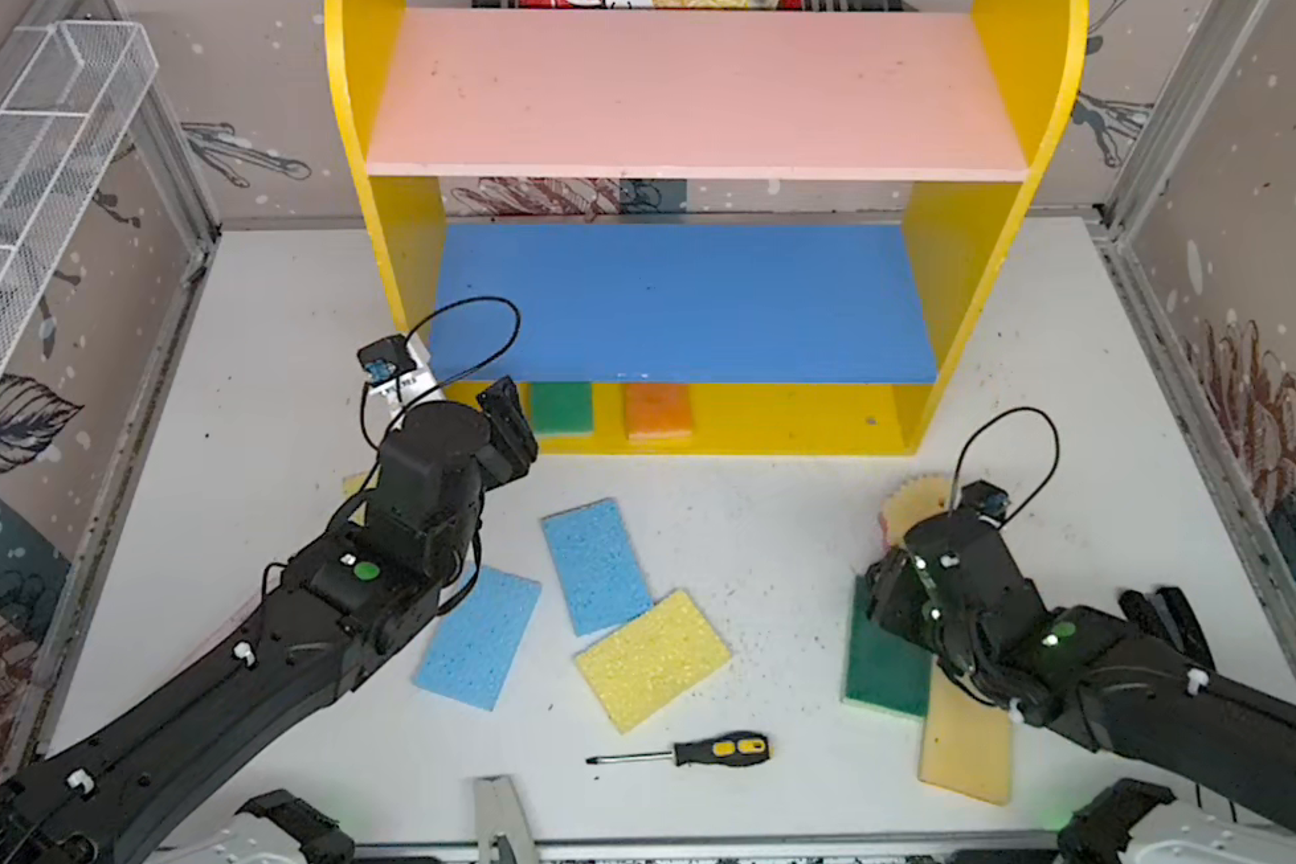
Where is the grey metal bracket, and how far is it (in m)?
(499, 810), 0.777 m
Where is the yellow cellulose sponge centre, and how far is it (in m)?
(655, 655), 0.870 m
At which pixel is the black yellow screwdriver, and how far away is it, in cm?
(730, 748), 81.0 cm
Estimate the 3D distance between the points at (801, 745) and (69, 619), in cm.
71.6
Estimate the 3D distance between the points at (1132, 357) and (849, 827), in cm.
62.7
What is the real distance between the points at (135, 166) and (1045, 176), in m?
0.985
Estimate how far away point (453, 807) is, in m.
0.797
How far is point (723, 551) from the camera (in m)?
0.944
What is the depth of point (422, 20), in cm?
82.7
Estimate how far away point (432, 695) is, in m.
0.856
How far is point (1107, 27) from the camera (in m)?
1.071
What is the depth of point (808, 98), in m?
0.758
